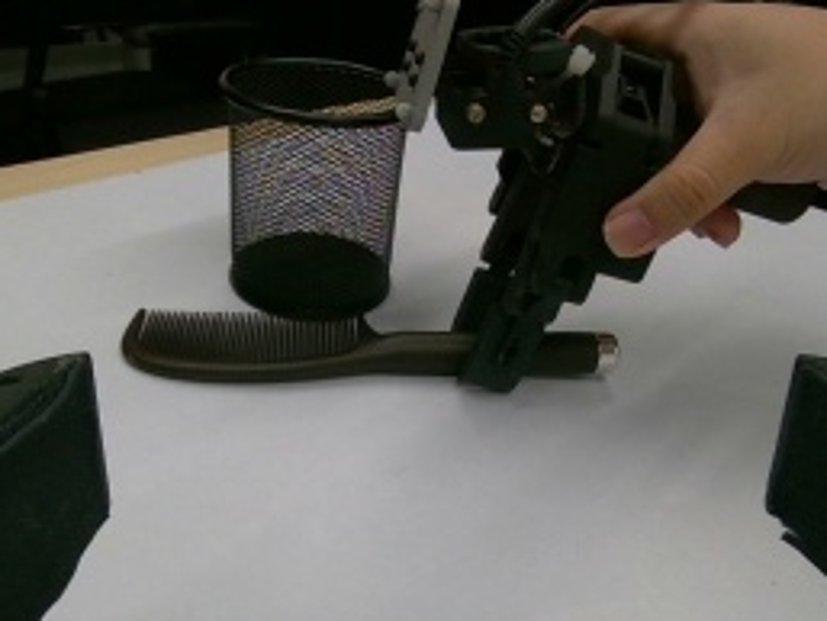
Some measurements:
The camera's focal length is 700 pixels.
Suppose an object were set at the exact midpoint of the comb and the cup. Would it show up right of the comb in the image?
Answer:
yes
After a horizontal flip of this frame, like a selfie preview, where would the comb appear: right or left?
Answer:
right
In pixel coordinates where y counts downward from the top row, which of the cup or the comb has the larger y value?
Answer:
the comb
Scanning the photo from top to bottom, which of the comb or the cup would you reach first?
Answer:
the cup
